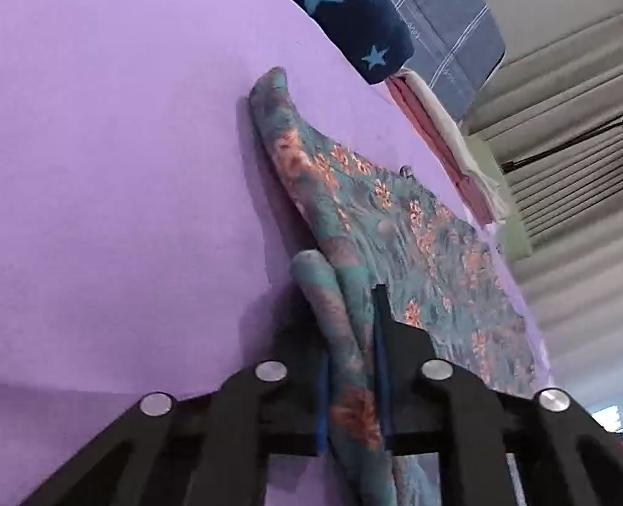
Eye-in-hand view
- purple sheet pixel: (46, 170)
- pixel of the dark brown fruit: Can't see any dark brown fruit
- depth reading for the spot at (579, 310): 118 centimetres
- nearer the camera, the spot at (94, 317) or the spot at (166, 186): The spot at (94, 317)
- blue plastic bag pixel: Can't see any blue plastic bag
